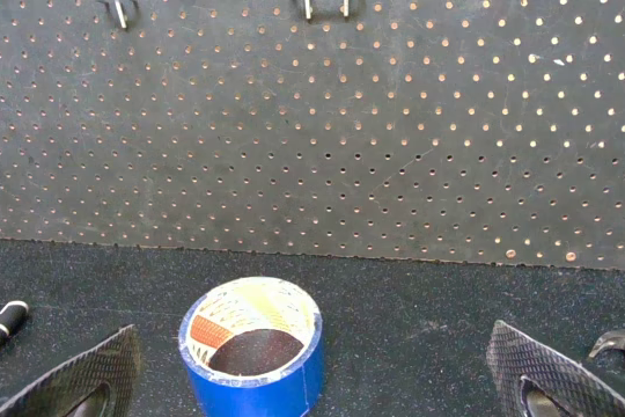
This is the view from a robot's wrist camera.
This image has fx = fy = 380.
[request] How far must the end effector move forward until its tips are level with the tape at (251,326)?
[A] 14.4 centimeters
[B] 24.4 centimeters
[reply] [A] 14.4 centimeters
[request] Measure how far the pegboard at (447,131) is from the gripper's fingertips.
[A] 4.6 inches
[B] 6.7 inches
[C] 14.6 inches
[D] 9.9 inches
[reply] [D] 9.9 inches
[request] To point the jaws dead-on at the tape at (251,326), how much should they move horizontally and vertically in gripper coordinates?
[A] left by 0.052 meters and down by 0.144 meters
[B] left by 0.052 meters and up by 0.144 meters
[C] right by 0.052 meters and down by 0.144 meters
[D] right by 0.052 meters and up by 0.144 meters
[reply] [A] left by 0.052 meters and down by 0.144 meters
